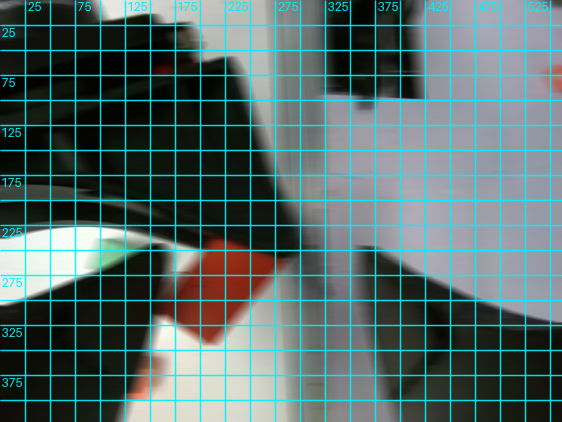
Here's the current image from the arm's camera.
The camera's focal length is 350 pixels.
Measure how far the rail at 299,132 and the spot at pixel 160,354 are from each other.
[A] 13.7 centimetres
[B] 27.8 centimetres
[B]
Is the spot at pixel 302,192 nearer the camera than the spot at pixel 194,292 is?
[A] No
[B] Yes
[A]
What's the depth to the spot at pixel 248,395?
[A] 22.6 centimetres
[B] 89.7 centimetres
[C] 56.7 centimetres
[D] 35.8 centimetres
[D]
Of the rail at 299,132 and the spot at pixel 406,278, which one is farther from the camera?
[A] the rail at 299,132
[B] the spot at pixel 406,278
[A]
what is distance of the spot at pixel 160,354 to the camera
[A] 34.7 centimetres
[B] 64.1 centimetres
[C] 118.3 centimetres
[A]
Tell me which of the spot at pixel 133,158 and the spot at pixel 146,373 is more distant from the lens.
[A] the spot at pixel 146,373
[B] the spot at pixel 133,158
[A]
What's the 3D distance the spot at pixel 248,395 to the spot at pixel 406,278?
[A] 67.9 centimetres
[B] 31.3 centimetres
[B]
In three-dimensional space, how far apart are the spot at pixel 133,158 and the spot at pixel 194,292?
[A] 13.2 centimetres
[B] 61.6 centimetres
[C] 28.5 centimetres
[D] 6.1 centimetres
[D]
